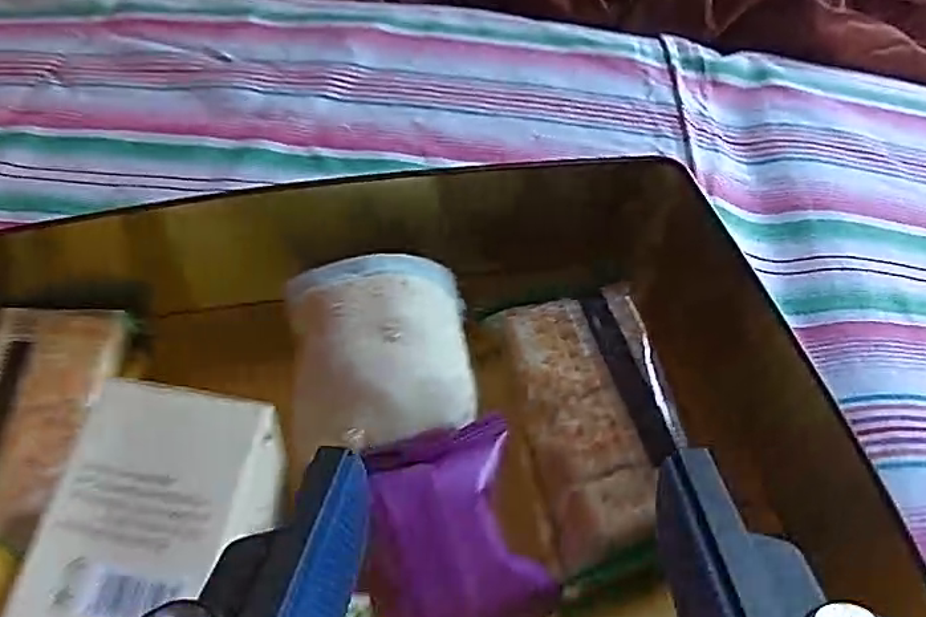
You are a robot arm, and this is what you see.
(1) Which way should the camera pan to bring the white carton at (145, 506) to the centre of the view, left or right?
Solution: left
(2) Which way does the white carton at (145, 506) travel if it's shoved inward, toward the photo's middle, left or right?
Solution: right
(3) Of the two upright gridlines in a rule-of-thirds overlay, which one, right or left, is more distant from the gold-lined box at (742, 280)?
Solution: left
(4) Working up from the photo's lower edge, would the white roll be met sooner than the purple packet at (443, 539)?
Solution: no
